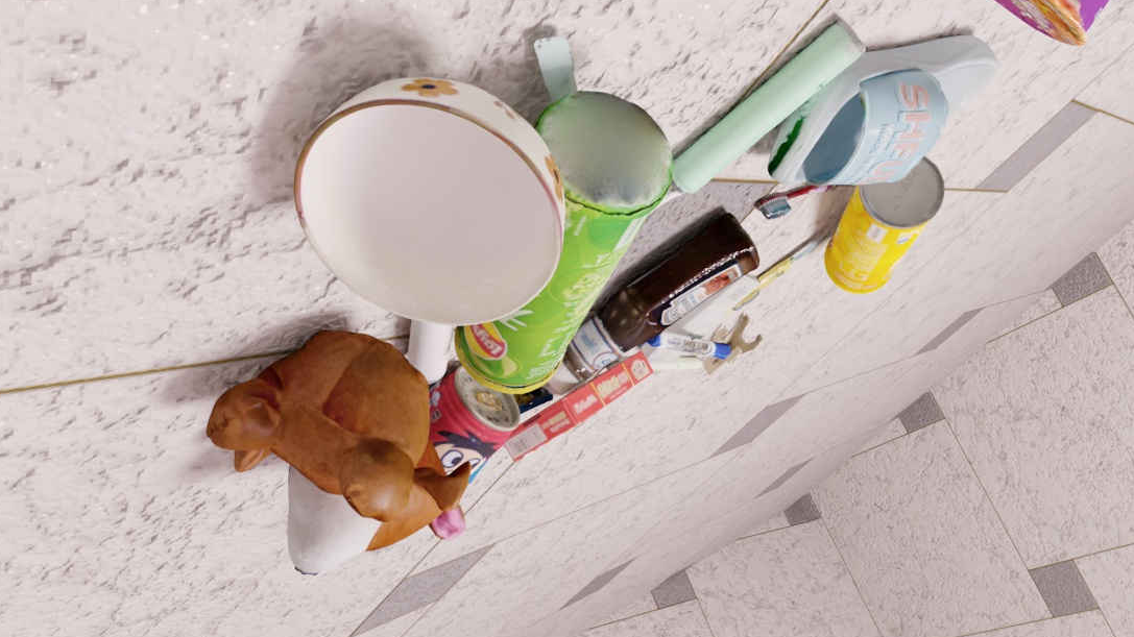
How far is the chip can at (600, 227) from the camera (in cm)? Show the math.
Opposite edges: (625, 99), (510, 393)
Actual size across the view ≈ 17.6 cm
Size in the image = √((625 - 510)² + (393 - 99)²) = 316 px
Focal length ≈ 960 px
Distance = focal length · actual size / size in the image = 960 · 17.6 / 316 = 53.5 cm
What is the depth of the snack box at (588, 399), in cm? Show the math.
Opposite edges: (507, 451), (649, 361)
Actual size across the view ≈ 14.2 cm
Size in the image = √((649 - 507)² + (451 - 361)²) = 168 px
Distance = focal length · actual size / size in the image = 960 · 14.2 / 168 = 81.1 cm
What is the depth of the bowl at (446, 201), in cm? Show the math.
Opposite edges: (294, 201), (564, 201)
Actual size across the view ≈ 11.9 cm
Size in the image = 564 - 294 = 270 px
Distance = focal length · actual size / size in the image = 960 · 11.9 / 270 = 42.3 cm
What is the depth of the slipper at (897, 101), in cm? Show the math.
Opposite edges: (794, 185), (967, 35)
Actual size across the view ≈ 16.9 cm
Size in the image = √((967 - 794)² + (185 - 35)²) = 229 px
Distance = focal length · actual size / size in the image = 960 · 16.9 / 229 = 70.8 cm
